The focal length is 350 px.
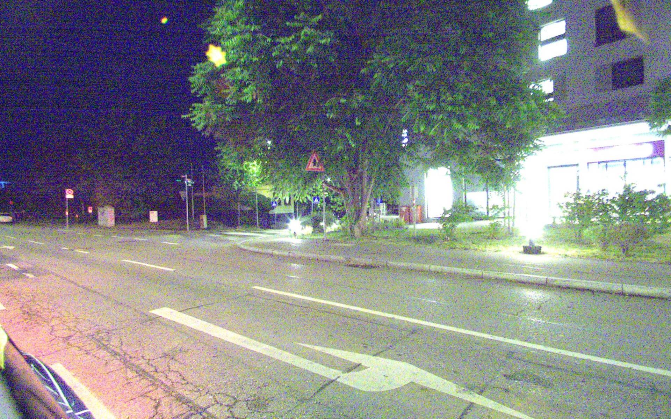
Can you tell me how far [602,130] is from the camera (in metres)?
15.3

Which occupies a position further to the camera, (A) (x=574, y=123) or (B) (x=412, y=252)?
(A) (x=574, y=123)

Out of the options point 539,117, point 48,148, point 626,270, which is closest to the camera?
point 626,270

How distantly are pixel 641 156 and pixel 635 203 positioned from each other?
30.2ft

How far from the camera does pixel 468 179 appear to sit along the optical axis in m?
12.7

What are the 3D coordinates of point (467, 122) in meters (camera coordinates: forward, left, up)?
(8.19, -3.23, 1.95)

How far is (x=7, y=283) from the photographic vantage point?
23.6 ft

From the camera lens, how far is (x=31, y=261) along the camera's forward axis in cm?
1046

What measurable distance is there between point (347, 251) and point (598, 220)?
279 inches

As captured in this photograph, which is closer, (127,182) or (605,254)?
(605,254)

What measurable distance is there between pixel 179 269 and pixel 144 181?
24.0 meters

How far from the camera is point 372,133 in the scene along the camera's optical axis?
1012cm

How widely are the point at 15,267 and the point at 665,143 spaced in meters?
24.3

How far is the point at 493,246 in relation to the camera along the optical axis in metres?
9.84

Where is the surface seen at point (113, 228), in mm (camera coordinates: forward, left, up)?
(28582, 17774, -1631)

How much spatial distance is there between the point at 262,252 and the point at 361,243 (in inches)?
129

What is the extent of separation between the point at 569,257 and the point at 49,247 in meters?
18.5

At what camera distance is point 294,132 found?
997 centimetres

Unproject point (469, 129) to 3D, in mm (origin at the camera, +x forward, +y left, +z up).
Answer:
(8631, -3457, 1910)

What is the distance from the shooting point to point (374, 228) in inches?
676

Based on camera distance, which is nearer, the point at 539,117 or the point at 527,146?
the point at 539,117

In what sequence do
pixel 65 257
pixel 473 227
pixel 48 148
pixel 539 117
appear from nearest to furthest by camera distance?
pixel 539 117, pixel 65 257, pixel 473 227, pixel 48 148

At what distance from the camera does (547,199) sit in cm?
1890
